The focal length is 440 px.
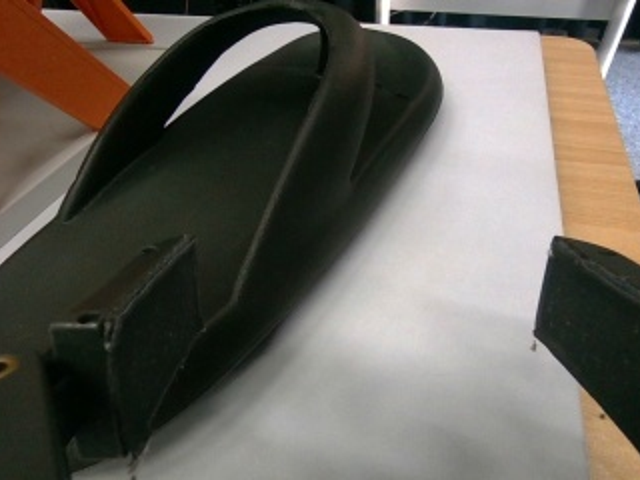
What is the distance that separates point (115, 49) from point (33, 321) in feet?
0.90

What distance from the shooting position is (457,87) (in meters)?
0.27

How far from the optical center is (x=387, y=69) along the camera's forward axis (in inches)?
9.81

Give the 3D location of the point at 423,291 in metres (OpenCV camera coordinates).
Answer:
(0.038, 0.019, 0.158)

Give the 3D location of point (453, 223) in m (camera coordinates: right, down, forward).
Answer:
(0.056, -0.007, 0.183)

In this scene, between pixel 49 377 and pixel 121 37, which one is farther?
pixel 121 37

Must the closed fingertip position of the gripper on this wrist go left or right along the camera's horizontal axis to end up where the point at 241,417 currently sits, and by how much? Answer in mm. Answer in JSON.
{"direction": "left", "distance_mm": 33}

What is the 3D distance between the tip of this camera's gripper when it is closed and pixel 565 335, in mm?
49

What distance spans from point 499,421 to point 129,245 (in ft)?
0.43

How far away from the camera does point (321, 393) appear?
0.432 feet

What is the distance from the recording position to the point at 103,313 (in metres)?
0.06

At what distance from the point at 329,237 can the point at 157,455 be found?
3.27 inches

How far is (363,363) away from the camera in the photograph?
5.44 inches

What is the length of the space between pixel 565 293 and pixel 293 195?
0.268 ft

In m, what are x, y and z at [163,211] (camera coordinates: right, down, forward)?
(-0.059, -0.011, 0.165)

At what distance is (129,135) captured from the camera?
17.6 cm

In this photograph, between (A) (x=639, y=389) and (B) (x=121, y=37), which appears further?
(B) (x=121, y=37)

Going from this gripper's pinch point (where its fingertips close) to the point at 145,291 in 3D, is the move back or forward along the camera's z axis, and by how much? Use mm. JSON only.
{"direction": "back", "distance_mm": 41}

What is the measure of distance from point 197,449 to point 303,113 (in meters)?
0.16

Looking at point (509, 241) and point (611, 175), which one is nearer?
point (509, 241)

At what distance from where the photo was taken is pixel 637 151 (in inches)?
48.54

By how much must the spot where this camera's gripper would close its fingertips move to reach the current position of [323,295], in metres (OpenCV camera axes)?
(-0.009, 0.014, 0.046)

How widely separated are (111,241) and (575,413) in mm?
158

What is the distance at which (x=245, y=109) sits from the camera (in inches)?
8.57

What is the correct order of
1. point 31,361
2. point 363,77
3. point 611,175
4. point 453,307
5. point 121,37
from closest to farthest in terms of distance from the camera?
point 31,361 → point 453,307 → point 363,77 → point 611,175 → point 121,37

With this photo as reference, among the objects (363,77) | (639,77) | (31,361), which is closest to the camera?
(31,361)

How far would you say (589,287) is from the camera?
0.269 ft
